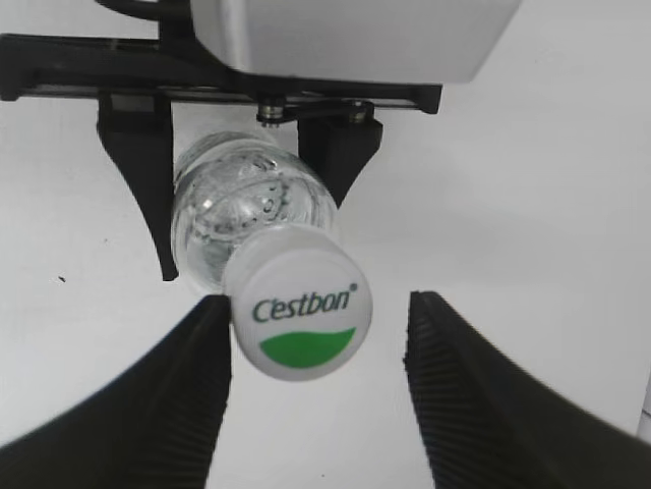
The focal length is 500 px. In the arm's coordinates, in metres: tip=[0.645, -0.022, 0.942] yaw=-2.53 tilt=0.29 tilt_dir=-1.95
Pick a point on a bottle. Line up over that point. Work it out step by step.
Bottle: at (245, 218)
Spot straight below the gripper: (323, 330)
Error right in the picture ~ -0.013 m
Error up in the picture ~ 0.019 m
Picture right, in the arm's axes = (cos(yaw), sin(yaw)) = (cos(-2.53), sin(-2.53)) = (-0.819, -0.574)
Picture up, in the arm's axes = (-sin(yaw), cos(yaw)) = (0.574, -0.819)
Move = error right * picture right + error up * picture up = -0.013 * (-0.819, -0.574) + 0.019 * (0.574, -0.819) = (0.022, -0.008) m
Goal = tip + move = (0.645, -0.022) + (0.022, -0.008) = (0.667, -0.030) m
Distance to move = sqrt(0.022**2 + (-0.008)**2) = 0.023 m
Lined up before moving (within 0.02 m)? 0.023 >= 0.02, so no
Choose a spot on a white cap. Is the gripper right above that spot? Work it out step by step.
White cap: at (301, 303)
Spot straight below the gripper: (323, 330)
Error right in the picture ~ -0.009 m
Error up in the picture ~ 0.015 m
Picture right, in the arm's axes = (cos(yaw), sin(yaw)) = (cos(-2.53), sin(-2.53)) = (-0.819, -0.574)
Picture up, in the arm's axes = (-sin(yaw), cos(yaw)) = (0.574, -0.819)
Move = error right * picture right + error up * picture up = -0.009 * (-0.819, -0.574) + 0.015 * (0.574, -0.819) = (0.016, -0.007) m
Goal = tip + move = (0.645, -0.022) + (0.016, -0.007) = (0.661, -0.029) m
Distance to move = sqrt(0.016**2 + (-0.007)**2) = 0.017 m
Lined up (within 0.02 m)? 0.017 < 0.02, so yes
